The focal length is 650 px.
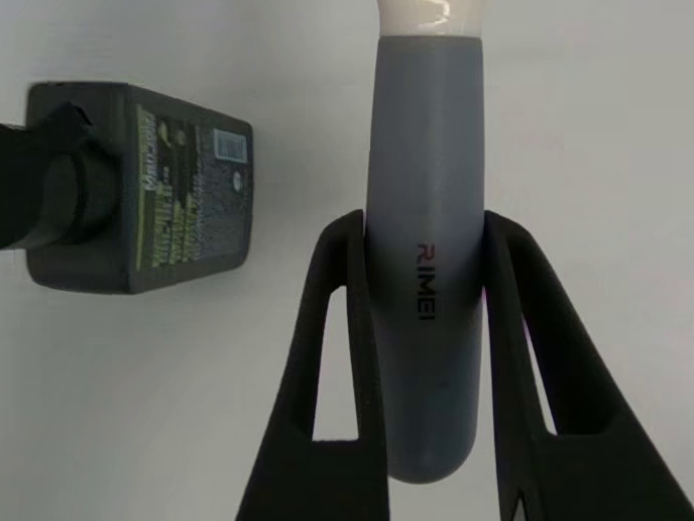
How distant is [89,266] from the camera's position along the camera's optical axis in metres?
0.20

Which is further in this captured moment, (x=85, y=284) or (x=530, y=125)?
(x=530, y=125)

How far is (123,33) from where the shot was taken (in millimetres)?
299

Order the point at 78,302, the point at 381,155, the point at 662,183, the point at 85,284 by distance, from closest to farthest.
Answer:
the point at 381,155
the point at 85,284
the point at 662,183
the point at 78,302

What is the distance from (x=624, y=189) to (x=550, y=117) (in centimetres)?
4.2

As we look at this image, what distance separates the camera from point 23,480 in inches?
13.02

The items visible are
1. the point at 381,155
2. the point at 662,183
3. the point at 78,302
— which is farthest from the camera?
the point at 78,302

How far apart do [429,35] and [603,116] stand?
0.17 meters

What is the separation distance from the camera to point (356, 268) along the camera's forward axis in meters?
0.11

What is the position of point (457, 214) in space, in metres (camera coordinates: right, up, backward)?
(0.019, 0.008, -0.112)

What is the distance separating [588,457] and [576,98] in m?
0.22

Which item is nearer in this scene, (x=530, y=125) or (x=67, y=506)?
(x=530, y=125)

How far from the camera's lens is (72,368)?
1.046 feet

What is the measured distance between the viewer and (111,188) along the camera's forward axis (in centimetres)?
18.4

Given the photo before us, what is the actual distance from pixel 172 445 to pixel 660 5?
28.4 cm

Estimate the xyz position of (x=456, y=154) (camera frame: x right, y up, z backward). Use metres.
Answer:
(0.019, 0.018, -0.110)

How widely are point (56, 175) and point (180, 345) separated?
156mm

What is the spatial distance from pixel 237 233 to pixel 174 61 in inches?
3.45

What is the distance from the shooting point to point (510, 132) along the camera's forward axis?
265 millimetres

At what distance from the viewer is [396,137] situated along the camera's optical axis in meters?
0.11

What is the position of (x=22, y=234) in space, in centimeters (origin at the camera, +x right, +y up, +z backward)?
(-7.8, 0.6, -16.0)

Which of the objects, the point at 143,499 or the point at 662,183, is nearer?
the point at 662,183

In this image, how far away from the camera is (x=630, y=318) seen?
260 millimetres
